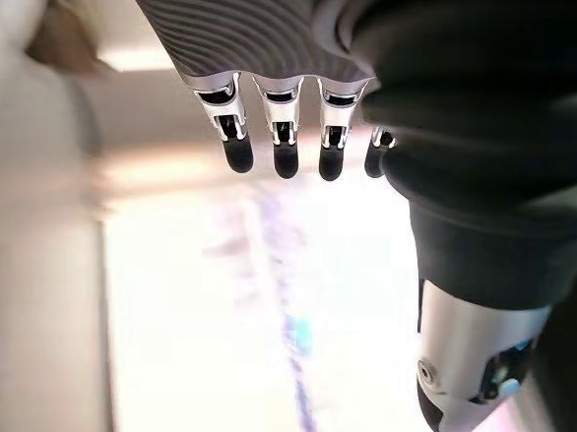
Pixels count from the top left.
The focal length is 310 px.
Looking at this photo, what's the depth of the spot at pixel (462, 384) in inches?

3.7

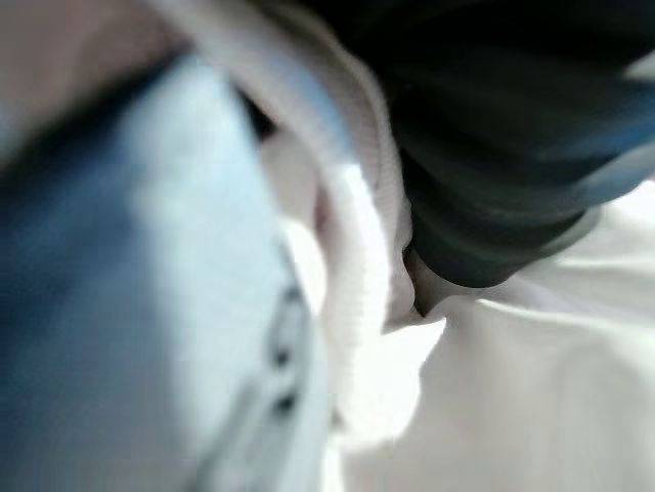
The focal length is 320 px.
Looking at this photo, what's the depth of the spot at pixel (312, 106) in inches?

2.0

